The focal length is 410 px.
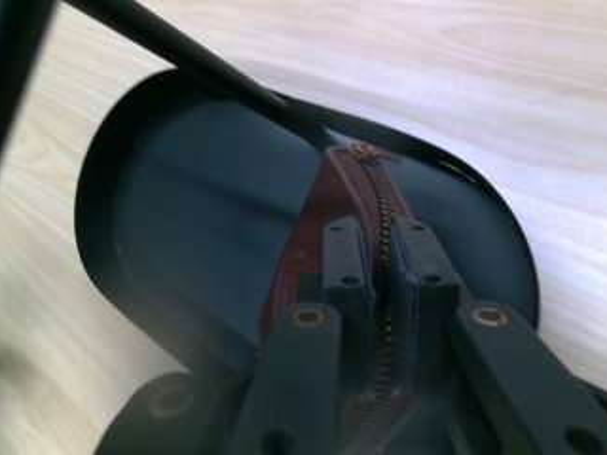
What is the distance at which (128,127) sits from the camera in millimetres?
305

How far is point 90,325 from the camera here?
0.310m

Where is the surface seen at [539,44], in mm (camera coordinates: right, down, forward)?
(111, -86, 184)

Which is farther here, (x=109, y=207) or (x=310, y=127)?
(x=109, y=207)

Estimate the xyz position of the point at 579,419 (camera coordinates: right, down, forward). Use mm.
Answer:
(33, 23, 46)

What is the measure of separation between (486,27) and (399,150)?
7.5 cm

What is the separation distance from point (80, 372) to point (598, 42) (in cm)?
37.0

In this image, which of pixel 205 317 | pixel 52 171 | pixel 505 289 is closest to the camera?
pixel 505 289

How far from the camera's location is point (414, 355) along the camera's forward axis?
0.080 m

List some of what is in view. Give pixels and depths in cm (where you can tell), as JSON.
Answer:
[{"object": "tray", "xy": [183, 207], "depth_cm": 28.1}, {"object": "pouch", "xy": [310, 236]}, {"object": "brass zipper", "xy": [376, 194], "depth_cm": 12.7}]

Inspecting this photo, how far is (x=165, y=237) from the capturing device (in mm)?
285

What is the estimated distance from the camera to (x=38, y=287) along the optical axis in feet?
1.146

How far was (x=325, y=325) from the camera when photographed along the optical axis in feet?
0.226

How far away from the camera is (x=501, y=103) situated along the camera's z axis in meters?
0.189

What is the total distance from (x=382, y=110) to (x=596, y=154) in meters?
0.104

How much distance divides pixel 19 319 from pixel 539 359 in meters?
0.403

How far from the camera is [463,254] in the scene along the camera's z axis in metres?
0.184

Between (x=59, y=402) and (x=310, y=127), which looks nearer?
(x=310, y=127)
